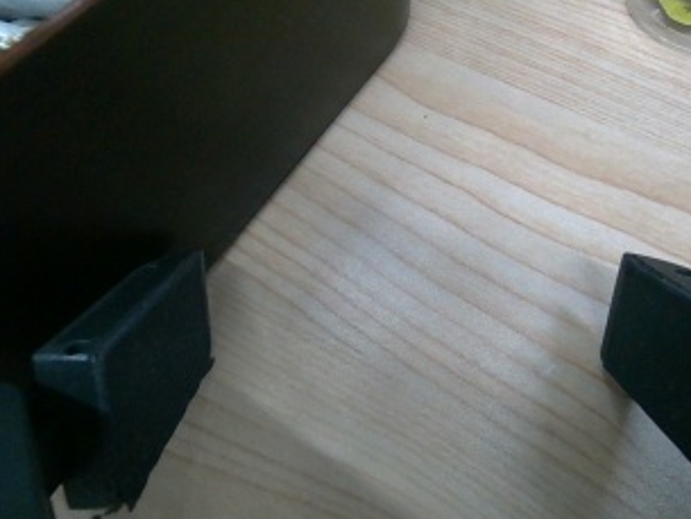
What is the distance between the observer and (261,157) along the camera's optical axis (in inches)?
4.13

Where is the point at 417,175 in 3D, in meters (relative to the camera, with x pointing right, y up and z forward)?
(0.018, 0.021, 0.121)

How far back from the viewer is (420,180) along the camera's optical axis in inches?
4.74

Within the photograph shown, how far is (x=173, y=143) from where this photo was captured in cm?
7.9

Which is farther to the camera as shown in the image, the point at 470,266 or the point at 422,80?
the point at 422,80

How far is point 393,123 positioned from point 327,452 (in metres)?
0.082

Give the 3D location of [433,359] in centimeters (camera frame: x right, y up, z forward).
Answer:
(1.8, -2.0, 10.0)

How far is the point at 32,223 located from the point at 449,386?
76 millimetres

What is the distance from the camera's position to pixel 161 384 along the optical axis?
2.69 inches

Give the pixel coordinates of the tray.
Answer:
(103, 132)

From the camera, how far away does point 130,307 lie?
0.212 feet

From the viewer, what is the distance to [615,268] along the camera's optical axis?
0.108m

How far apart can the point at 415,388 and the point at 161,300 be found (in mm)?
53

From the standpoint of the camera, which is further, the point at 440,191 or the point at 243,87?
the point at 440,191

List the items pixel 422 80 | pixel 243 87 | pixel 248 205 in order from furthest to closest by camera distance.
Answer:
1. pixel 422 80
2. pixel 248 205
3. pixel 243 87

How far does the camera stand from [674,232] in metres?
0.112

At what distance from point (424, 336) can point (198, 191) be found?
0.053 meters

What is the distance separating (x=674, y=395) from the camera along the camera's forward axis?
0.236 ft
